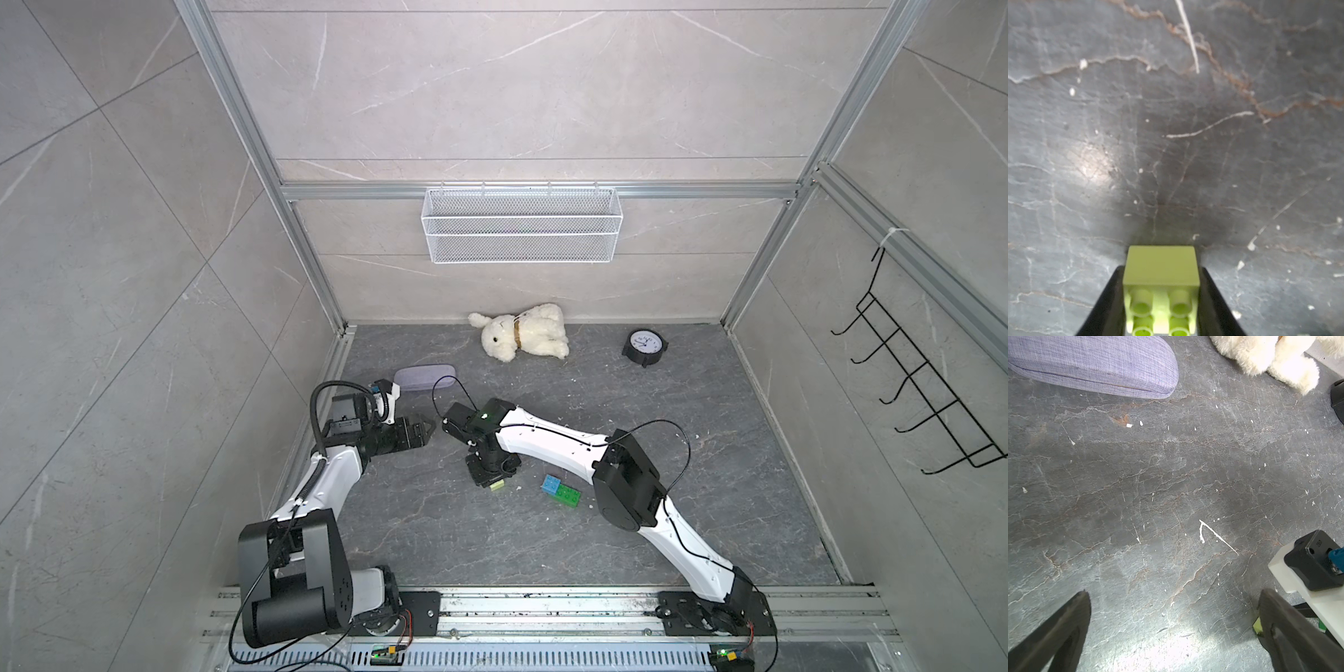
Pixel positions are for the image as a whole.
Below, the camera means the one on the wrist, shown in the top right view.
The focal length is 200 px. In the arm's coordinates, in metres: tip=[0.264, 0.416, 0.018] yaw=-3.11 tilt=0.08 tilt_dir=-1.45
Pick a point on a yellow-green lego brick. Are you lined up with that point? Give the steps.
Yellow-green lego brick: pixel (1161, 262)
Going straight down, the gripper lands at: (1165, 275)
Offset right in the image ≈ -0.002 m
Offset up in the image ≈ 0.013 m
Image right, in the arm's axes = (cos(yaw), sin(yaw)) = (cos(-3.11), sin(-3.11)) = (-1.000, -0.032)
Image up, in the arm's axes = (-sin(yaw), cos(yaw)) = (0.032, -1.000)
Move = offset right × image right + offset up × image up = -0.002 × (-1.000, -0.032) + 0.013 × (0.032, -1.000) = (0.002, -0.013) m
Goal = tip + move = (0.264, 0.416) + (0.002, -0.013) = (0.266, 0.403) m
Length of the move = √(0.002² + (-0.013)²) = 0.013 m
Lined up (within 0.02 m)? 0.013 < 0.02, so yes
